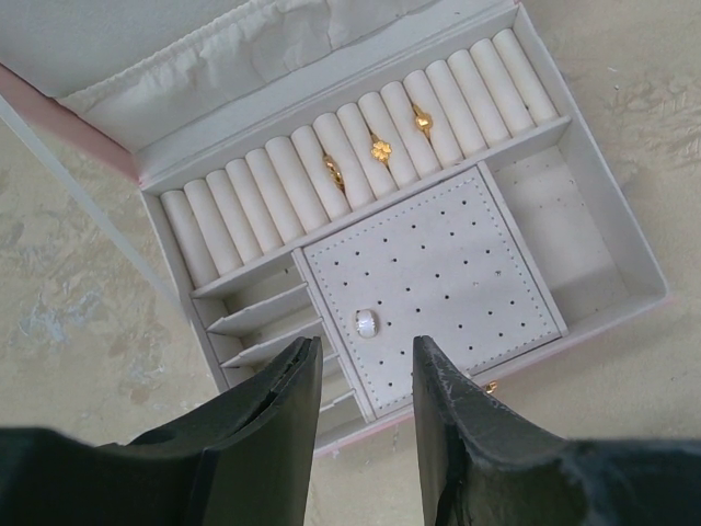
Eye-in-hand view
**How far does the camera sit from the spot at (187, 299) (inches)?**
Roughly 10 inches.

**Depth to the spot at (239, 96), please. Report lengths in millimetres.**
Roughly 259 millimetres.

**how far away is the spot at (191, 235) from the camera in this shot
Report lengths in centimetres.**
Roughly 27 centimetres.

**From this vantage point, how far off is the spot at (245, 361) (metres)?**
Roughly 0.26 metres.

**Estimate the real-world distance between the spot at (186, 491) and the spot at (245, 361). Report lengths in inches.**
Roughly 9 inches.

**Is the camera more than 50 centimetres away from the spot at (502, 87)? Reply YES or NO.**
NO.

